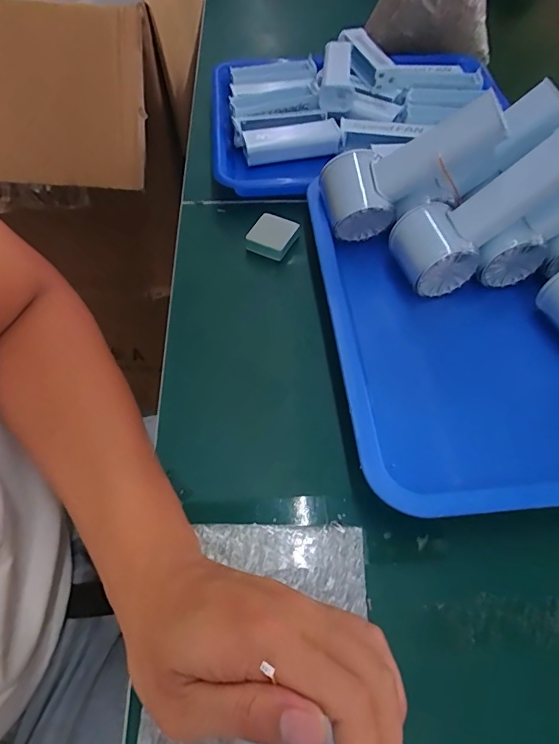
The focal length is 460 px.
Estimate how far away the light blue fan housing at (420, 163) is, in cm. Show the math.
Edge pixels: (325, 209), (506, 131)
Real size ~ 16.2 cm
Size in the image = sqrt((506 - 325)**2 + (209 - 131)**2) = 197 px
Distance from the camera = focal length * real size / size in the image = 460 * 16.2 / 197 = 37.8 cm
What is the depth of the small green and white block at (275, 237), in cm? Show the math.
Edge pixels: (250, 228), (292, 244)
Real size ~ 4.1 cm
Size in the image = sqrt((292 - 250)**2 + (244 - 228)**2) = 45 px
Distance from the camera = focal length * real size / size in the image = 460 * 4.1 / 45 = 41.9 cm
